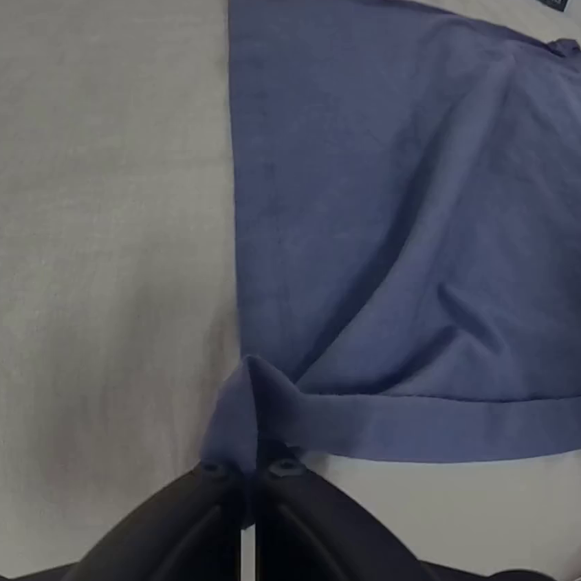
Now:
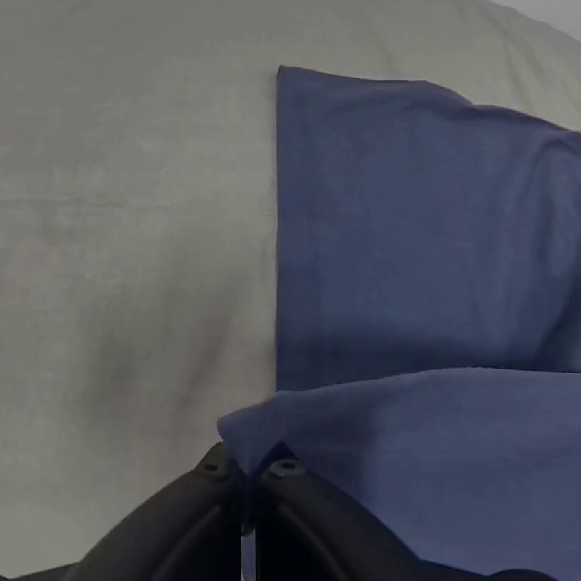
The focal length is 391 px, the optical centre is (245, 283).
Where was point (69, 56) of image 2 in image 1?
out of view
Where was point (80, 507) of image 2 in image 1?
[82, 184]
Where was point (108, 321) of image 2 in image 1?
[111, 91]
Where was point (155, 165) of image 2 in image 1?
[142, 27]
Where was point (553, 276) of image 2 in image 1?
[454, 82]
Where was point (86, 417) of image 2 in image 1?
[93, 135]
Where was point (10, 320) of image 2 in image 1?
[35, 102]
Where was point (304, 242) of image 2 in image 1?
[251, 51]
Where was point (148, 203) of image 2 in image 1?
[139, 42]
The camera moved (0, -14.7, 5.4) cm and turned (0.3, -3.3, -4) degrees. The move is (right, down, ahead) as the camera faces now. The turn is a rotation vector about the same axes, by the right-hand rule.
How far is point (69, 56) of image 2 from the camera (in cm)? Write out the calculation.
Match in image 1: out of view, so can't triangulate
Depth by eye ≈ 30.2 cm
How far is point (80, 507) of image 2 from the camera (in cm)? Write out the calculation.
Match in image 1: (82, 184)
Lens distortion: too large to triangulate
Depth by eye ≈ 13.6 cm
